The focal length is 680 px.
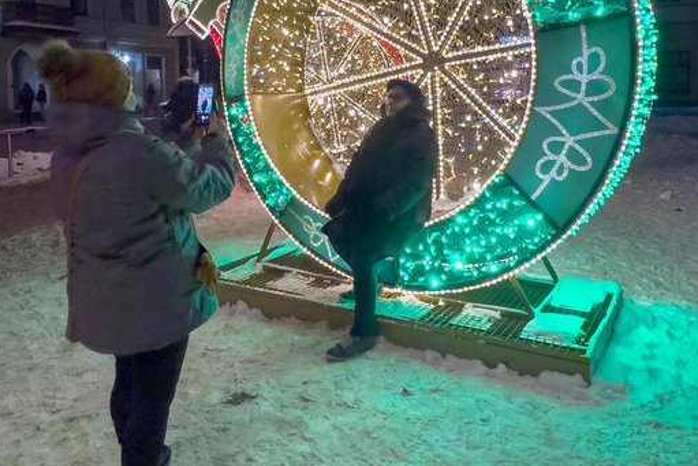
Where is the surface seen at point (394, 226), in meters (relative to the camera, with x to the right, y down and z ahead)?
(0.30, -0.05, 4.45)

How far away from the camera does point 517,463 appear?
3349 mm

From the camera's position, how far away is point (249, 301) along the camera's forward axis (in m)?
5.46

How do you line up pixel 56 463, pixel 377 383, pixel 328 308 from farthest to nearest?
pixel 328 308 > pixel 377 383 > pixel 56 463

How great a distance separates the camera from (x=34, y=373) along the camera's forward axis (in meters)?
4.49

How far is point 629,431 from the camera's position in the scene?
3.59 metres

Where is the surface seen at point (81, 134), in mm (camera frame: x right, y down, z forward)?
(-990, -373, 2562)

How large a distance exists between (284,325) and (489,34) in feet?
8.75

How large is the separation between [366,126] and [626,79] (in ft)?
8.48

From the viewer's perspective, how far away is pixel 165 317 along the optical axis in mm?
2699

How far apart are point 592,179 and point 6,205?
8.80 meters

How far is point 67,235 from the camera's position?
9.01 feet

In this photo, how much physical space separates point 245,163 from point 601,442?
3.26 meters

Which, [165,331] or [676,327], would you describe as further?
[676,327]

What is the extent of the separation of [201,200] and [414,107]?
2.02 m

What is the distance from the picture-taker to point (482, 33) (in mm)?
4981

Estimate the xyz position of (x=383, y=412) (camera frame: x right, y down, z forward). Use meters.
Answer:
(0.20, 0.97, 3.87)

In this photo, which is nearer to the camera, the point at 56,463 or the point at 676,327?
the point at 56,463

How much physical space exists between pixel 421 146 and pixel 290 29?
2005 mm

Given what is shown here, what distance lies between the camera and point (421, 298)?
513cm

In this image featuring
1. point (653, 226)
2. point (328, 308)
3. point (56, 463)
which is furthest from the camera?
point (653, 226)

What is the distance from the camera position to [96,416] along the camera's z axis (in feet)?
12.9

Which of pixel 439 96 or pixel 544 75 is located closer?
pixel 544 75
